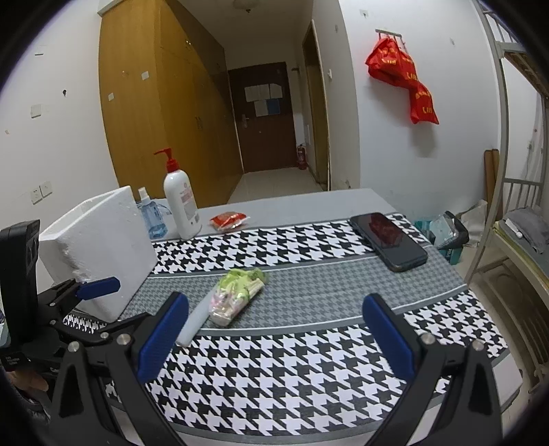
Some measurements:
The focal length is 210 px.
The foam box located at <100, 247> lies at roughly 22.5 centimeters from the camera.
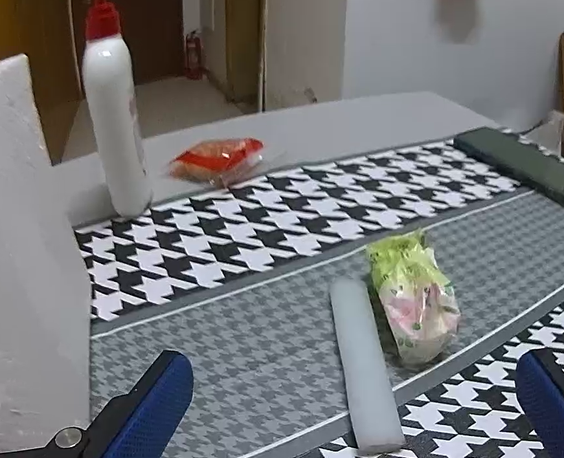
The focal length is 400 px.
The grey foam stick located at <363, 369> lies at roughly 18.6 centimeters from the camera.
